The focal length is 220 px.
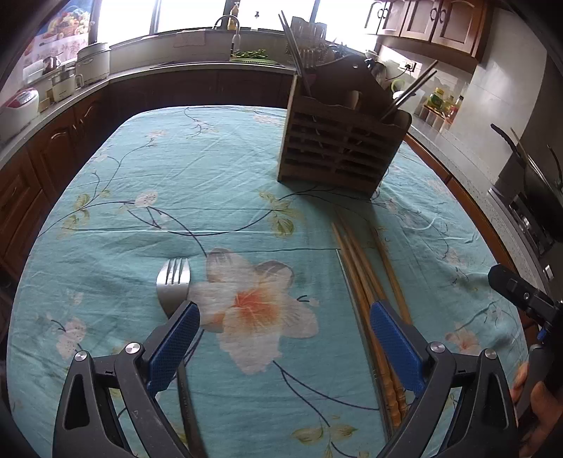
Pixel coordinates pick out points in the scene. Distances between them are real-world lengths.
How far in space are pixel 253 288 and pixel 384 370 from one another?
5.40 inches

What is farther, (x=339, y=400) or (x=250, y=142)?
(x=250, y=142)

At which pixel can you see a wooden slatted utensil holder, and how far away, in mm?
[338, 148], 248 mm

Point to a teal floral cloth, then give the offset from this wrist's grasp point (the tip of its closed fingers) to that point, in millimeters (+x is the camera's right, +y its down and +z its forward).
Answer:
(176, 176), offset (-141, -118, 121)

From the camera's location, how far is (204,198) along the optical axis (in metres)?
0.237

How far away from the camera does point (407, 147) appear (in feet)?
1.801

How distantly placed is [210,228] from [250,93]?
3.676ft

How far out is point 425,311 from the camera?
7.73 inches

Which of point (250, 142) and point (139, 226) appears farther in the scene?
point (250, 142)

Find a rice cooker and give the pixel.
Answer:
(21,106)

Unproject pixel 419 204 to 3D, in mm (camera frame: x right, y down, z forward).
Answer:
(239, -64, 332)

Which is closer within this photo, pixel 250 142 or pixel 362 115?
pixel 362 115

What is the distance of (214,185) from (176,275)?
132 mm

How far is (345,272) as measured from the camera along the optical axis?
21.0cm

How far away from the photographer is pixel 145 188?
23.0cm

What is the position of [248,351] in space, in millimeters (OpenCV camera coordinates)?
(-27, 82, 147)

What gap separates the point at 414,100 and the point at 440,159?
2.383 ft

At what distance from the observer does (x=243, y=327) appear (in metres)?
0.158

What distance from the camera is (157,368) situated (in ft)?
0.202

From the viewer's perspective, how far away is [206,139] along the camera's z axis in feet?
1.060

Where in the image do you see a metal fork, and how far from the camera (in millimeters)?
(174, 282), 157 millimeters
